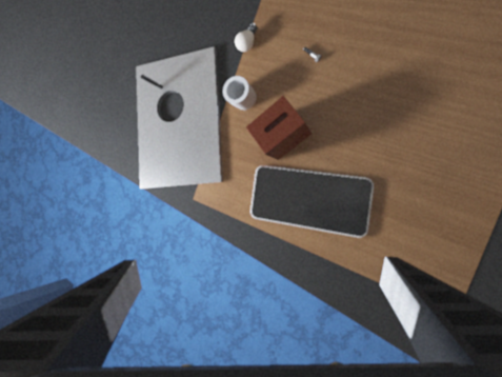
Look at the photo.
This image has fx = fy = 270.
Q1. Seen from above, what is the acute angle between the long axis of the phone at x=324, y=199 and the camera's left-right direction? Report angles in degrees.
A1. 8

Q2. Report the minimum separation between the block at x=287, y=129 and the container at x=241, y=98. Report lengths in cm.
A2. 4.5

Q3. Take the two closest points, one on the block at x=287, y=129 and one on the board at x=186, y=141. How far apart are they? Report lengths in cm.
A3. 6.5

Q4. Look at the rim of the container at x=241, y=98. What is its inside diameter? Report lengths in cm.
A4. 2.8

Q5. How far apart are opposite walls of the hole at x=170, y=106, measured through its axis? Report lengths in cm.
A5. 5.3

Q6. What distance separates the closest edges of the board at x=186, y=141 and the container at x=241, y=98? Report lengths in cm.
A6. 2.6

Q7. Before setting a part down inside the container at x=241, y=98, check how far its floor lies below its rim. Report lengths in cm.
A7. 3.0

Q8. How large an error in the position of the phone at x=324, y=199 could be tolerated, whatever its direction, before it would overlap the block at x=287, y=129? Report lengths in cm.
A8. 1.0

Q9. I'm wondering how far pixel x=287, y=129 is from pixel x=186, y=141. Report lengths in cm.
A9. 18.4

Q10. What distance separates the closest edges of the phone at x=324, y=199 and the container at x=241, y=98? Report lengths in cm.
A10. 8.9

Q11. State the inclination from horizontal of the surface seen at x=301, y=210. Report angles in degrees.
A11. 0

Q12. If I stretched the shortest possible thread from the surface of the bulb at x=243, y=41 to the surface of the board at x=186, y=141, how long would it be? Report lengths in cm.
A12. 3.9

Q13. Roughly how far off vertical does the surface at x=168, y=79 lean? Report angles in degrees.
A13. 90

